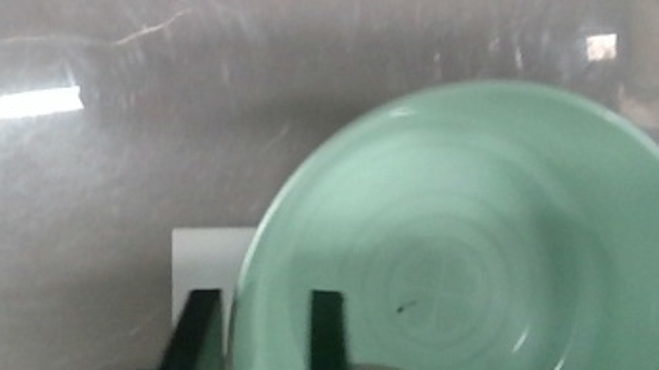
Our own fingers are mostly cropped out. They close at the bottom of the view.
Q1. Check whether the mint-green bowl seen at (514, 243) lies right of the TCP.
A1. yes

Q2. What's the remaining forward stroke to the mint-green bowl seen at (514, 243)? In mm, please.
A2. 56 millimeters

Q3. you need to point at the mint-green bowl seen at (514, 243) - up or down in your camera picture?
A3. up

